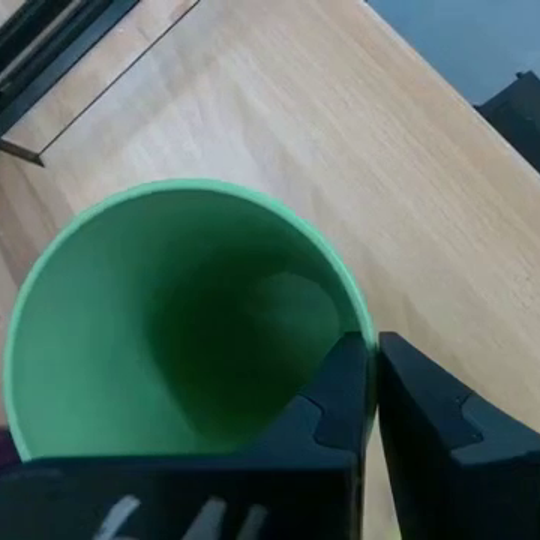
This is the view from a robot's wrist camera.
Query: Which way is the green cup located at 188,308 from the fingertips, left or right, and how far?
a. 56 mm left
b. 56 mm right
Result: a
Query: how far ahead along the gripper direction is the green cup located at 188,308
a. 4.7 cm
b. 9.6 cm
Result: a
